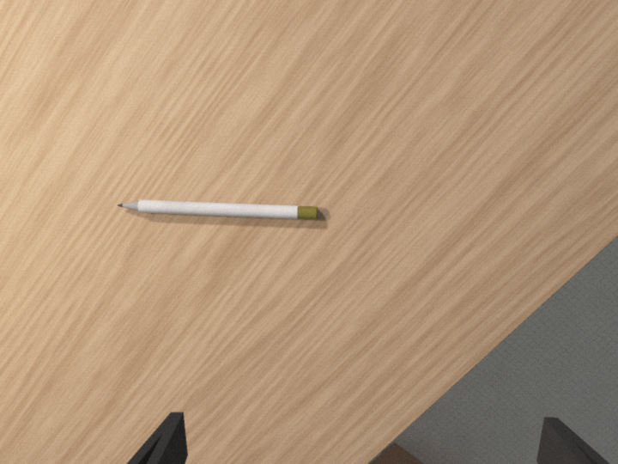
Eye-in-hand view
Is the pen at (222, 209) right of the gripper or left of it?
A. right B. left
B
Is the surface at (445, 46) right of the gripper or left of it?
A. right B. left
A
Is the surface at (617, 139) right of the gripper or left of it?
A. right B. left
A
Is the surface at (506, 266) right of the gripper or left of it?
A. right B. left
A
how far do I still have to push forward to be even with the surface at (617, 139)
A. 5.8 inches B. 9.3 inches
B
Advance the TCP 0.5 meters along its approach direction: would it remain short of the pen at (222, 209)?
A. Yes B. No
B
